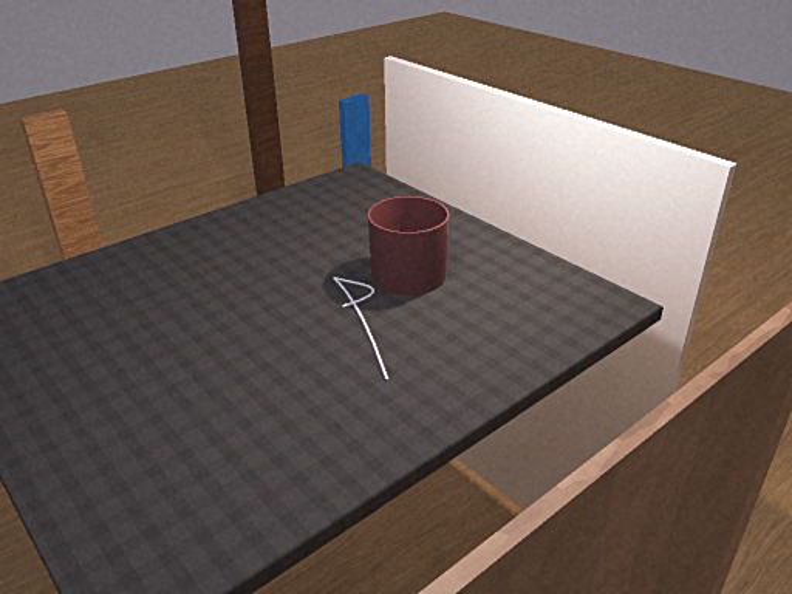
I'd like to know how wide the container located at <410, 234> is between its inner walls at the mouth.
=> 5.2 inches.
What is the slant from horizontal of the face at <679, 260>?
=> 90°.
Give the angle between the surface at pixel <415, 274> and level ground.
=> 88°.
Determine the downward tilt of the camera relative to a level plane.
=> 33°.
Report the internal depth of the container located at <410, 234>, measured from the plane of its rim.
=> 4.7 inches.
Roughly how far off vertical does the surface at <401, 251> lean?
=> 1°.
